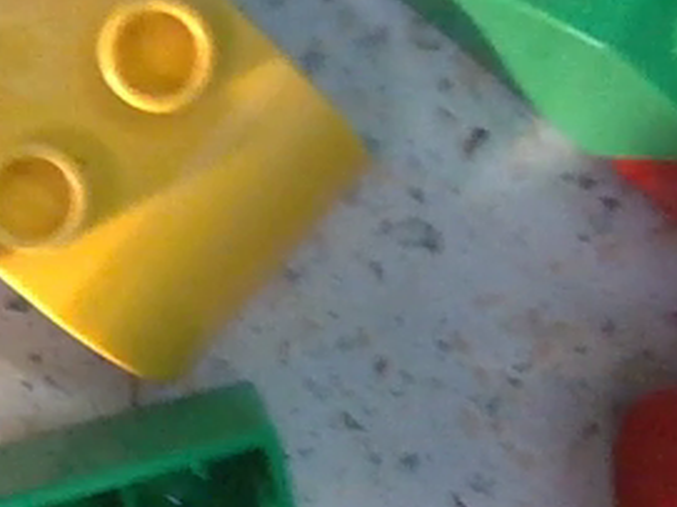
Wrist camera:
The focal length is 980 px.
1. Tell me the distance from the camera to the yellow brick near (x=13, y=73). Reply in plain English.
The yellow brick near (x=13, y=73) lies at roughly 8.2cm from the camera.
2. Roughly how far is pixel (x=261, y=116) from the yellow brick near (x=13, y=73) in the actual scene? Reply in plain English.
distance from pixel (x=261, y=116) to the yellow brick near (x=13, y=73) is roughly 2.1cm
3. Distance from camera to pixel (x=68, y=275): does it exceed 10cm?
no
